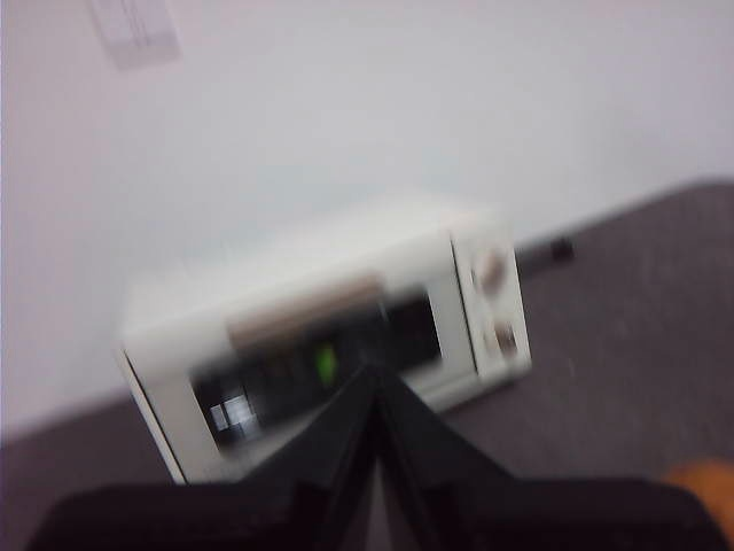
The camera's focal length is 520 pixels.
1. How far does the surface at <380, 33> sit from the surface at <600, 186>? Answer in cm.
around 52.0 centimeters
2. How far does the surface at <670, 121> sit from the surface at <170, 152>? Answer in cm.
around 92.7 centimeters
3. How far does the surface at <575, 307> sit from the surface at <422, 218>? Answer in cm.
around 30.1 centimeters
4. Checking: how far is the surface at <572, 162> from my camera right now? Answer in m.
around 0.976 meters
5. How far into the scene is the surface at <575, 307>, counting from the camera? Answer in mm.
around 711 millimeters
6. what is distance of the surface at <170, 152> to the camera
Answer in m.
around 0.729 meters
